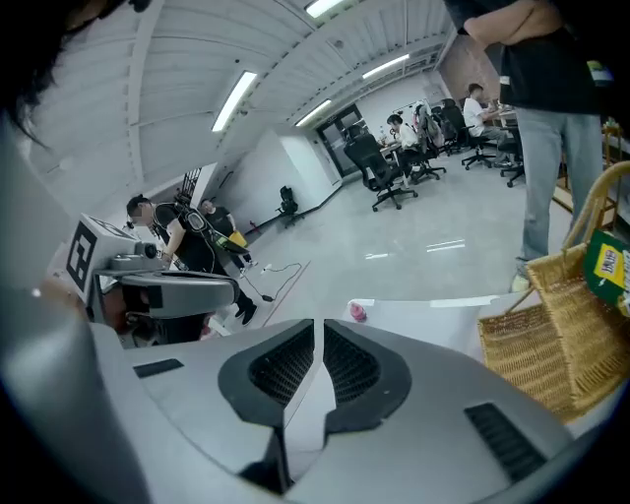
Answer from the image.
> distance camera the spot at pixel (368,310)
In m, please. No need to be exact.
0.41
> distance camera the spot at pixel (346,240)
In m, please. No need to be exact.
1.80
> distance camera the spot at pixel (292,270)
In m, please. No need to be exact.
1.89
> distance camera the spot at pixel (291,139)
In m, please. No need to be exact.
3.93
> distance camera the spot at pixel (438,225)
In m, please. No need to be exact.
1.12
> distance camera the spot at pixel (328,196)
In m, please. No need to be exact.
4.83
